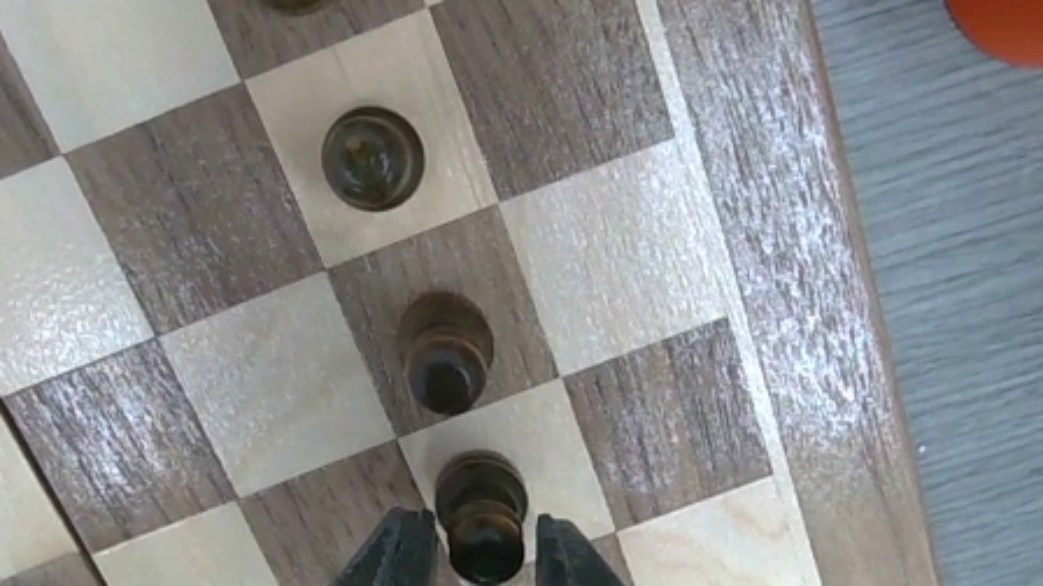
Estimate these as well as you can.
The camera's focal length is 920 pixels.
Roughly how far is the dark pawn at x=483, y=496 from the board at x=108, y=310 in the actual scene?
The 3D distance between the dark pawn at x=483, y=496 and the board at x=108, y=310 comes to 2.6 in.
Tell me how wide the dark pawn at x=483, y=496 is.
Side to side, the width of the dark pawn at x=483, y=496 is about 0.5 in.
